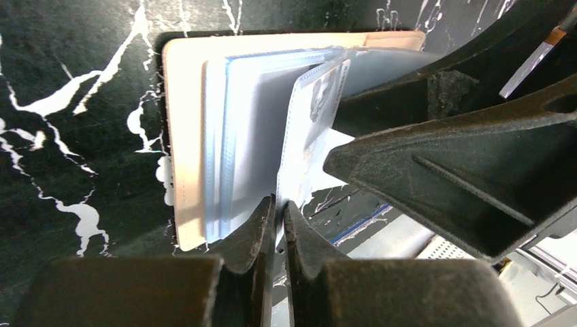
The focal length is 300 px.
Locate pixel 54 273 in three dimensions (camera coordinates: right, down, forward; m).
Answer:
(-0.026, 0.012, 0.032)

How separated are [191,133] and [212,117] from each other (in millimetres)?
11

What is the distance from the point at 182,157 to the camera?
0.121 m

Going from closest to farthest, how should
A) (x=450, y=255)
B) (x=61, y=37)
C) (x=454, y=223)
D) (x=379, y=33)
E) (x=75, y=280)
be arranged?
(x=75, y=280), (x=61, y=37), (x=454, y=223), (x=379, y=33), (x=450, y=255)

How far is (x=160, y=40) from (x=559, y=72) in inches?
6.26

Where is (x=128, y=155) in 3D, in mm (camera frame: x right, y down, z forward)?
(-56, -4, 106)

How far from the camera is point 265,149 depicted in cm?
14.7

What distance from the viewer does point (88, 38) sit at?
7.9 centimetres

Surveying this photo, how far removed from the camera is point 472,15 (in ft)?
0.710

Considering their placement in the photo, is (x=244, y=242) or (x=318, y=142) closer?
(x=244, y=242)

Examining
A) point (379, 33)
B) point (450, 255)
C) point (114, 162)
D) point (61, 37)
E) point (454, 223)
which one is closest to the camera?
point (61, 37)

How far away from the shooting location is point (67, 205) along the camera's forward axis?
0.334 ft

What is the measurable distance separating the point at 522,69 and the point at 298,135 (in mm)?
112

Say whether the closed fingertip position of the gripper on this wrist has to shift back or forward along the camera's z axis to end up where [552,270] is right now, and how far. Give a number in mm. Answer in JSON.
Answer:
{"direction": "forward", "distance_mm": 489}

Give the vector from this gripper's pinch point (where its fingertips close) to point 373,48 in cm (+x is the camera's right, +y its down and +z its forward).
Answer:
(5.0, -8.0, 0.4)

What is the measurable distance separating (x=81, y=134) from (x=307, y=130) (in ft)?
0.295

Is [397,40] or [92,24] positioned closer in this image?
[92,24]

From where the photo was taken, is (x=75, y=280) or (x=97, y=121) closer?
(x=75, y=280)

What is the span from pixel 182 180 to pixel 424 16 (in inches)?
6.68

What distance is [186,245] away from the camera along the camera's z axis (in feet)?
0.509

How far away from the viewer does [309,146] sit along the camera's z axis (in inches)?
5.89

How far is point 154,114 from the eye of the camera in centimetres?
10.4

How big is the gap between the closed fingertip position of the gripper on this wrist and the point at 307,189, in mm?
37

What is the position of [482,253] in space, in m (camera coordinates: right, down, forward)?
(0.083, 0.036, 0.121)

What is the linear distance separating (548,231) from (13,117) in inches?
7.47

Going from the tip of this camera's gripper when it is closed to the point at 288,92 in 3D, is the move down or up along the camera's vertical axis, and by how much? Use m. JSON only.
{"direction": "up", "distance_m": 0.051}

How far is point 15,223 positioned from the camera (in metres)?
0.094
